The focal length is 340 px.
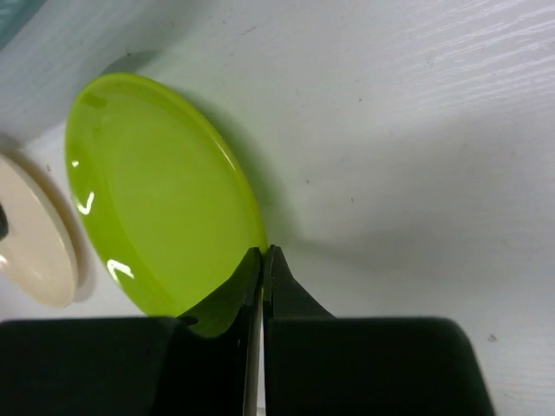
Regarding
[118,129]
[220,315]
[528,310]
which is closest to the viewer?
[220,315]

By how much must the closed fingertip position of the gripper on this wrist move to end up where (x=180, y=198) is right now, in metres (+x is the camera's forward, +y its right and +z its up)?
(0.031, -0.047, 0.026)

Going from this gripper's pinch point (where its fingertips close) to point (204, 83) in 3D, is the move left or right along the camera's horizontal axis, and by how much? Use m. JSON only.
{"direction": "left", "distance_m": 0.028}

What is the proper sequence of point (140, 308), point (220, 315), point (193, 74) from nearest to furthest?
point (220, 315) → point (193, 74) → point (140, 308)

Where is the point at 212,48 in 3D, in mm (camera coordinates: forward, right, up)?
(142, -28, 68)

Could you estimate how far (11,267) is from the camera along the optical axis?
12.93 inches

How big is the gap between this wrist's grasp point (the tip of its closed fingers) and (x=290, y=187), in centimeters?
3.1

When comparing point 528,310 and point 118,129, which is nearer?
point 528,310

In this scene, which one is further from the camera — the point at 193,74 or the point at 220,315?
the point at 193,74

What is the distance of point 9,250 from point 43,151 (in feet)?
0.49

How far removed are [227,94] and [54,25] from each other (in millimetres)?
111

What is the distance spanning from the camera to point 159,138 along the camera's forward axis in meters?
0.17

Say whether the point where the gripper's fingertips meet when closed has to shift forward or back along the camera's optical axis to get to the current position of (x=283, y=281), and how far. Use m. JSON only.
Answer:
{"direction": "back", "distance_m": 0.048}

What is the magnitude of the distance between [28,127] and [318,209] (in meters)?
0.21

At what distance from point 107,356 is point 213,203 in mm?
141

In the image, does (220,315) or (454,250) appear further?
(454,250)

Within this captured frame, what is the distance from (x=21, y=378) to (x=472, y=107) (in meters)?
0.12

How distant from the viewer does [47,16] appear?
178 millimetres

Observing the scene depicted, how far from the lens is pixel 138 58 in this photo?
0.16 m

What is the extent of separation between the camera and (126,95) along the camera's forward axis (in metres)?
0.16

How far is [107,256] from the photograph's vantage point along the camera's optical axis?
224 millimetres

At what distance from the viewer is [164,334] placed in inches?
1.28

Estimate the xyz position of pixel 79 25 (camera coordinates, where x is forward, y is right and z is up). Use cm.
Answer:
(17.0, -10.0, 9.3)

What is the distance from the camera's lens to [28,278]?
1.062 feet

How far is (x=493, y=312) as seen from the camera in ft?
0.44

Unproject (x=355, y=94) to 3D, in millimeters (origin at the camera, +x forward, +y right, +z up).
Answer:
(123, 28, 42)
